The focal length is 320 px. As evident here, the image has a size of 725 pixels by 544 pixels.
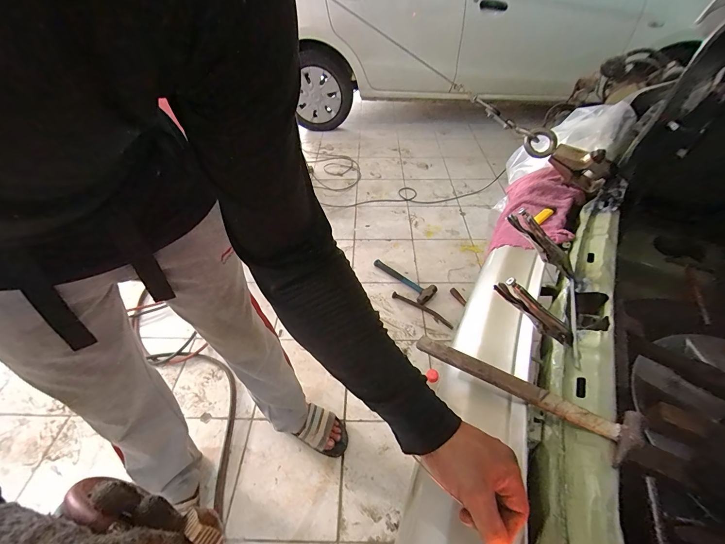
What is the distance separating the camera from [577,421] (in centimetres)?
37.4

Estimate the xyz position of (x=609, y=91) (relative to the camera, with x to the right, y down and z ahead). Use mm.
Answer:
(1281, -938, 1660)

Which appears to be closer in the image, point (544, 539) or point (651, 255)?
point (544, 539)

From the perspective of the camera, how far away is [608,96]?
5.463 feet

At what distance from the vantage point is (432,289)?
4.701 feet

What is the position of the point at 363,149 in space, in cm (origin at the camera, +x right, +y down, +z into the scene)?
(1.2, -96.2, 252.2)

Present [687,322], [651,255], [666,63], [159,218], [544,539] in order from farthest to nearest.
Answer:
[666,63] → [651,255] → [687,322] → [159,218] → [544,539]

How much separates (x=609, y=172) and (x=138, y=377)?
1.088 metres

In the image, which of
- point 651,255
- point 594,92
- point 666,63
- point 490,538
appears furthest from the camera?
point 594,92

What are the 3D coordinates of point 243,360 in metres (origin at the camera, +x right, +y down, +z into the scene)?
(-0.265, 0.196, 0.714)

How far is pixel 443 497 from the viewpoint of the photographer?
1.206 feet

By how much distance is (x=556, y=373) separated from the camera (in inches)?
17.66

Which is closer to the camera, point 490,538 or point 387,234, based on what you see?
point 490,538

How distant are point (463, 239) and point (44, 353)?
1624 mm

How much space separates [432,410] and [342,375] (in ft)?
0.333

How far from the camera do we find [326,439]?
988mm

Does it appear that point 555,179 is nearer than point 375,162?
Yes

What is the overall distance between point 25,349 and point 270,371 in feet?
1.516

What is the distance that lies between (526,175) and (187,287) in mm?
862

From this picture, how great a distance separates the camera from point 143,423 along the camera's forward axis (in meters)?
0.695

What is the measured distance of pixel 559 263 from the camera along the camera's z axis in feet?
1.758

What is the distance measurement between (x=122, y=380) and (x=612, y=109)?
1.317 metres

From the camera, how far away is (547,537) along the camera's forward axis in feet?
1.067
